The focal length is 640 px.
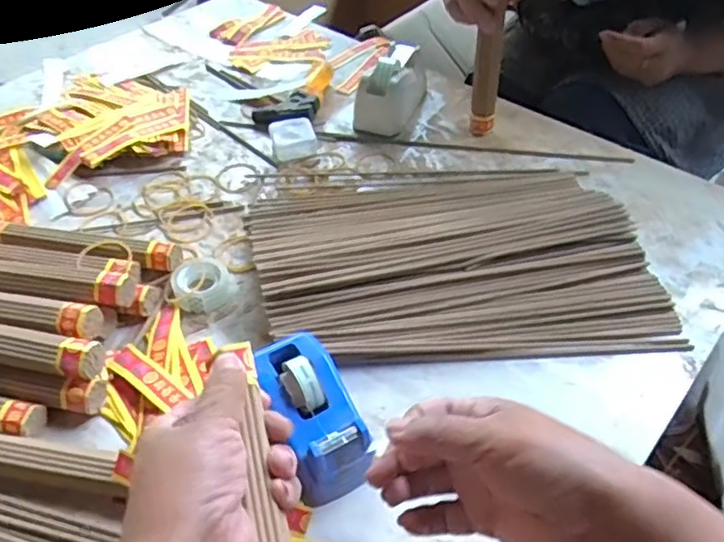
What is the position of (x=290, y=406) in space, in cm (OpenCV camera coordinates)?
(-4.5, 8.7, 41.0)

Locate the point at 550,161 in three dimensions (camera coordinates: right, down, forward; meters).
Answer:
(0.197, -0.114, 0.672)

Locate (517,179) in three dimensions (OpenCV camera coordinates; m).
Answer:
(0.155, -0.091, 0.640)

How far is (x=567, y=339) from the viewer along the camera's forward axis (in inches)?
19.92

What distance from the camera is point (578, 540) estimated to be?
0.294 meters

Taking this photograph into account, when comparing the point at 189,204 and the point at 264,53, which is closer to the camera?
the point at 189,204

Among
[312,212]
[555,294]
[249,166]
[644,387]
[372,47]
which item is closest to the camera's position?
[644,387]

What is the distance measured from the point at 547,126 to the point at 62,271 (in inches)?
20.27

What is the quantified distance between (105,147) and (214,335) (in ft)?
0.874

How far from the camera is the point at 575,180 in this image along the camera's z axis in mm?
636

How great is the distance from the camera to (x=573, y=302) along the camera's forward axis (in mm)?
523

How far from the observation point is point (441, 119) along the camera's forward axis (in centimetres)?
72.7

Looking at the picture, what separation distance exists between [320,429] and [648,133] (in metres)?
0.567

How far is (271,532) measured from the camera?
0.300 meters

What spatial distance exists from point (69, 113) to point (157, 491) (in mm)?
556

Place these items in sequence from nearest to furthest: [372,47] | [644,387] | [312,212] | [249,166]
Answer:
[644,387]
[312,212]
[249,166]
[372,47]

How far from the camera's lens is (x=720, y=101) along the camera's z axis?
79.8 centimetres

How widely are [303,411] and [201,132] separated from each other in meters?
0.405

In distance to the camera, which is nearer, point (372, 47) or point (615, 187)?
point (615, 187)

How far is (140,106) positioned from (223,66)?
13.8cm

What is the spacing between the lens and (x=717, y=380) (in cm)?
83.0

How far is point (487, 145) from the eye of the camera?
26.88 inches
